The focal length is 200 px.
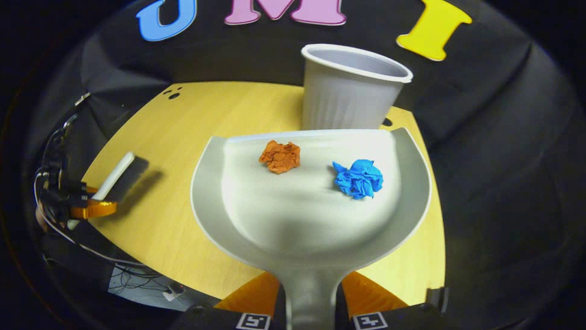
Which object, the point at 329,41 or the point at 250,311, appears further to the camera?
the point at 329,41

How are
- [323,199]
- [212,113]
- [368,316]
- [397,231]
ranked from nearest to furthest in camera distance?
[368,316]
[397,231]
[323,199]
[212,113]

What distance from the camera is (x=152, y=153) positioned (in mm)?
353

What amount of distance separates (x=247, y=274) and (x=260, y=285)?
0.478ft

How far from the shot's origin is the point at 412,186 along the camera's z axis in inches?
5.52

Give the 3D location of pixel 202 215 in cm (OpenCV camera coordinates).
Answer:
(-7.1, 4.2, 13.1)

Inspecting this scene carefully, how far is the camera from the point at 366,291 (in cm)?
7.9

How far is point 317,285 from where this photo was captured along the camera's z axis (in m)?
0.09

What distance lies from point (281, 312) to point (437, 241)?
0.30 m

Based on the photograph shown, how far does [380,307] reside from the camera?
0.203 ft

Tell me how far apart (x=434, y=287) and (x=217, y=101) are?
66.6cm

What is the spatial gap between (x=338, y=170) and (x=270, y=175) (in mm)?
63

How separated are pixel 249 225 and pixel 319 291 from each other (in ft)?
0.29

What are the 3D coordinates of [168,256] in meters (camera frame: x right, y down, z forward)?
(-0.196, 0.150, 0.216)

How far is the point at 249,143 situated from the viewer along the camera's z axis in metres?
0.20

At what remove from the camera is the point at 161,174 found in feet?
1.04

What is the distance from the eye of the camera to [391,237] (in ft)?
0.39

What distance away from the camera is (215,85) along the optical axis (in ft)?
1.80

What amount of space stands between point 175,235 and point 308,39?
0.49 m

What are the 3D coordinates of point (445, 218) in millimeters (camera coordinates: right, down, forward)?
(291, 110, 269)

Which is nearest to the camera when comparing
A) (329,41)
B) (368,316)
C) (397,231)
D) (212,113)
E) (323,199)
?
(368,316)

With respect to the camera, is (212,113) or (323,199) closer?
(323,199)

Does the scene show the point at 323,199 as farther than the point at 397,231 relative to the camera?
Yes
